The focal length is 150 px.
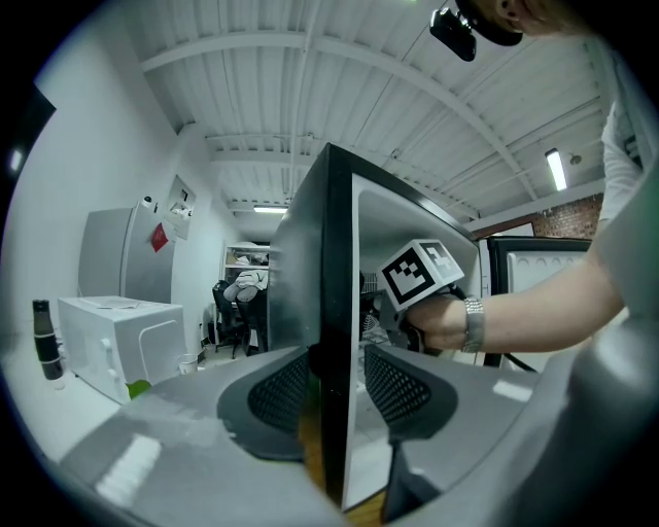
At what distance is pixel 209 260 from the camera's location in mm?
2311

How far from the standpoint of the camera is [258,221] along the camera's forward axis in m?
3.591

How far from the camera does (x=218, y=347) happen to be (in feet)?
7.099

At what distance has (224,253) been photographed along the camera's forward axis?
114.24 inches

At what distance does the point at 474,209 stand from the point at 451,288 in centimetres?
448.8

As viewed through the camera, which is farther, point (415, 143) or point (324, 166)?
point (415, 143)

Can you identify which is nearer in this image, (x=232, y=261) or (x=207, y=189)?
(x=207, y=189)

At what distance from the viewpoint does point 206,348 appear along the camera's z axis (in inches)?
78.70

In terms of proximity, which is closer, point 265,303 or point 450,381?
point 450,381

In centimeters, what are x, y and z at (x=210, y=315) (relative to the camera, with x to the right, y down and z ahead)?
(-229.5, 87.7, 232.3)

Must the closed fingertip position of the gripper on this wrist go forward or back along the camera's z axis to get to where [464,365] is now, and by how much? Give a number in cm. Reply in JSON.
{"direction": "back", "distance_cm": 5.6}

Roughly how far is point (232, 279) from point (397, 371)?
3.614m

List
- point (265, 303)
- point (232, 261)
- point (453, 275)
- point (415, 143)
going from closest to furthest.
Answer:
point (453, 275), point (265, 303), point (415, 143), point (232, 261)

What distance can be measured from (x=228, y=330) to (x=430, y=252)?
2.737 metres

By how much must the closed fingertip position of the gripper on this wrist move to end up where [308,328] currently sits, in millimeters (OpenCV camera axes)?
(-27, -12, -9)

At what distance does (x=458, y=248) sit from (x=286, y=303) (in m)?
0.338

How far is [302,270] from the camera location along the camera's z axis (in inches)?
4.51

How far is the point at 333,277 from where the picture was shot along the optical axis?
0.303 ft

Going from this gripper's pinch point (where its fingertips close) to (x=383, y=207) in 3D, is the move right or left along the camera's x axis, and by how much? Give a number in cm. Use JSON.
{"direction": "right", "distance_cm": 3.7}

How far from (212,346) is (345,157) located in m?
3.334

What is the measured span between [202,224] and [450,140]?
142.74 inches

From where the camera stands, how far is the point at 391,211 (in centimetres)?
14.8

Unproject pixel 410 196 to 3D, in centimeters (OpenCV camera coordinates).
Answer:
(7.7, -7.5, 14.5)

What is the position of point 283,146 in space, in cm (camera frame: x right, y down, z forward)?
(-73.1, -168.7, 178.1)

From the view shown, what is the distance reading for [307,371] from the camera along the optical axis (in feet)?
0.313

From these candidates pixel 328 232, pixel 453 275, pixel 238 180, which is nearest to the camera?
pixel 328 232

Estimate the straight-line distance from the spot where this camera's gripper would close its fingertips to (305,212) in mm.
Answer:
102
